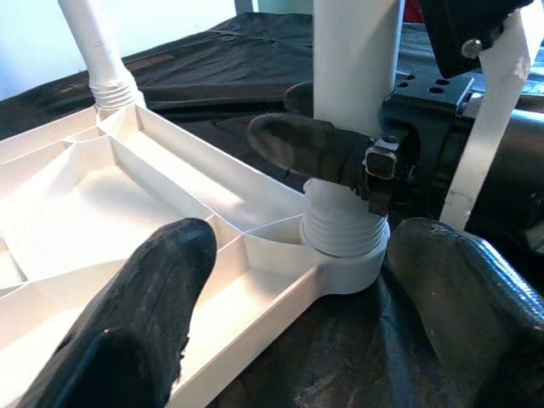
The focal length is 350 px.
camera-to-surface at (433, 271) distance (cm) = 8.1
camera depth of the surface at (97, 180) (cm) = 29.9
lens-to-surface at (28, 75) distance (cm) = 48.9
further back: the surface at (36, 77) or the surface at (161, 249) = surface at (36, 77)
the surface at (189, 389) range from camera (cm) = 14.5
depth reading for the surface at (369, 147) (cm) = 13.7
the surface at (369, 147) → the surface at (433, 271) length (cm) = 6.7
